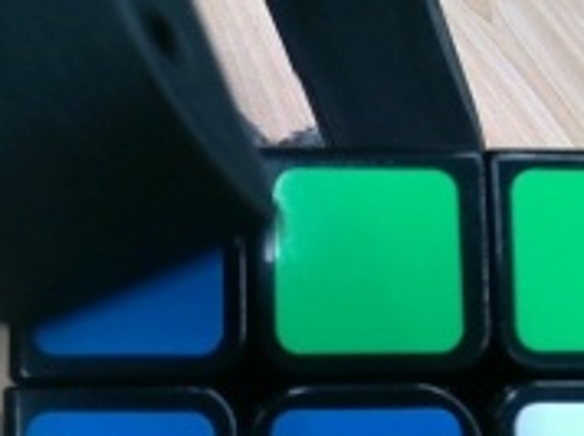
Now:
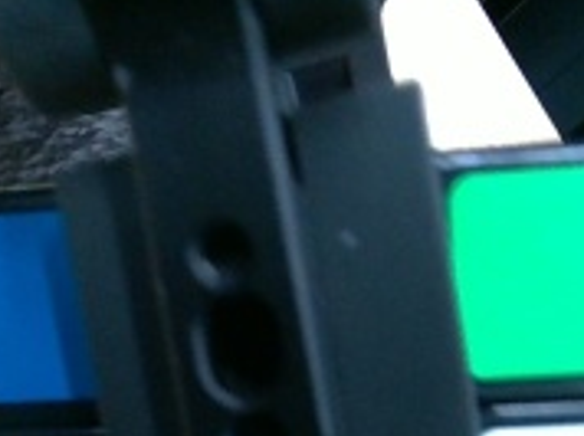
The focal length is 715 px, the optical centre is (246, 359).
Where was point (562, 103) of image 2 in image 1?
out of view
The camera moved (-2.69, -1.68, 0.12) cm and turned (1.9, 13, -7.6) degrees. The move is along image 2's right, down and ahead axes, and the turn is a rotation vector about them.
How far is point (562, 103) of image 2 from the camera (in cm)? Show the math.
In image 1: out of view, so can't triangulate
Estimated depth ≈ 139.9 cm
